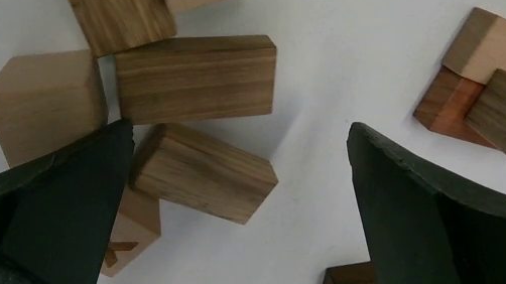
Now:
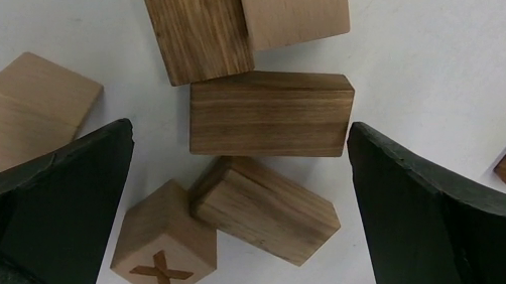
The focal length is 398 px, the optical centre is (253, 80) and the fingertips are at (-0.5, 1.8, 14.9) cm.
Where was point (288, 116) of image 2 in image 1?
[215, 79]
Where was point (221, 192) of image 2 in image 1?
[158, 161]
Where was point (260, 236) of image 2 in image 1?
[202, 200]
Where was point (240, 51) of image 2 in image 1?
[160, 17]
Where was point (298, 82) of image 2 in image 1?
[222, 44]
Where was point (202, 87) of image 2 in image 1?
[126, 56]
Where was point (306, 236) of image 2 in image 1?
[247, 194]
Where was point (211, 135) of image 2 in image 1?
[141, 104]
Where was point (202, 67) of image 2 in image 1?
[123, 37]
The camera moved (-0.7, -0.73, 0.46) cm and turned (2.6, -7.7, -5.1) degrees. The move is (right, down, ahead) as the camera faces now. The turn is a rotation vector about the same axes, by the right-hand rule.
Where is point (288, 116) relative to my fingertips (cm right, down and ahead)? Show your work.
In image 1: (215, 79)
Lens distortion: small
Without the rotation = (215, 79) rotated by (-2.6, 7.7, 5.1) degrees = (268, 96)
Shift in x = 268 − 288 = -20 px
Pixels from centre = 268 − 253 = 15 px
Depth = (focal length × move right − pixels from centre × move ahead) / shift = (398 × (-0.7) − 15 × 0.46) / (-20) = (-278.6 − 6.9) / (-20) = -285.5 / (-20) = 14.3 cm
Right of the camera = (x − centre x) × depth / focal length = (288 − 253) × 14.3 / 398 = 1.3 cm
Down from the camera = (y − centre y) × depth / focal length = (116 − 80) × 14.3 / 398 = 1.3 cm
Offset = (right, down, depth) − fingertips = (1.3, 1.3, 14.3) − (-0.5, 1.8, 14.9) = (1.8, -0.5, -0.6) cm
Between the fingers? yes
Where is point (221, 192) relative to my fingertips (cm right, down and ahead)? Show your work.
In image 1: (158, 161)
Lens distortion: small
Without the rotation = (158, 161) rotated by (-2.6, 7.7, 5.1) degrees = (205, 172)
Shift in y = 172 − 192 = -20 px
Pixels from centre = 172 − 80 = 92 px
Depth = (focal length × move down − pixels from centre × move ahead) / shift = (398 × (-0.73) − 92 × 0.46) / (-20) = (-290.54 − 42.32) / (-20) = -332.86 / (-20) = 16.6 cm
Right of the camera = (x − centre x) × depth / focal length = (221 − 253) × 16.6 / 398 = -1.3 cm
Down from the camera = (y − centre y) × depth / focal length = (192 − 80) × 16.6 / 398 = 4.7 cm
Offset = (right, down, depth) − fingertips = (-1.3, 4.7, 16.6) − (-0.5, 1.8, 14.9) = (-0.8, 2.9, 1.7) cm
Between the fingers? no
